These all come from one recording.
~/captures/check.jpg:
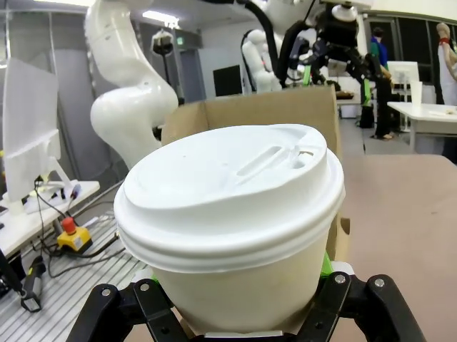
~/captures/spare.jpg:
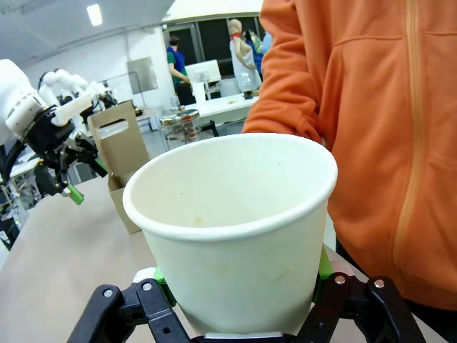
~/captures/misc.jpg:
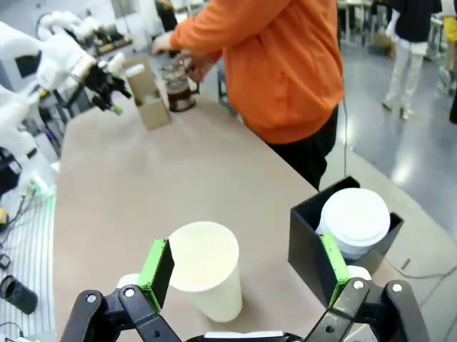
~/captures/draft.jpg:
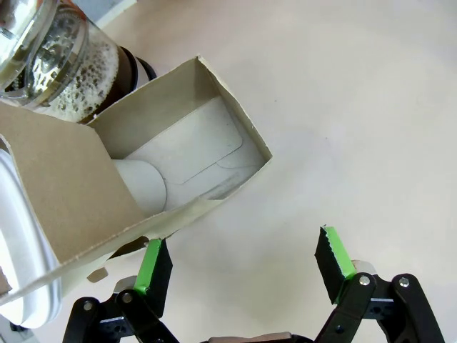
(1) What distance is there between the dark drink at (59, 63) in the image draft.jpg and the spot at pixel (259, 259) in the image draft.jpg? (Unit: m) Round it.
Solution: 0.23 metres
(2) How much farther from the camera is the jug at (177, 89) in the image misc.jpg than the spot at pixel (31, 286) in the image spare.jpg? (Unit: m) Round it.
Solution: 0.49 metres
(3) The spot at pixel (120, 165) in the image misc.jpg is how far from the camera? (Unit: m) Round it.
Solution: 0.70 metres
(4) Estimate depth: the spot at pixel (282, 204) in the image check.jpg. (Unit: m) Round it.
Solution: 0.07 metres
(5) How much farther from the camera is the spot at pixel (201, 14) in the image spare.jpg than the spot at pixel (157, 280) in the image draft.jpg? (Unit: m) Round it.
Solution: 5.42 metres
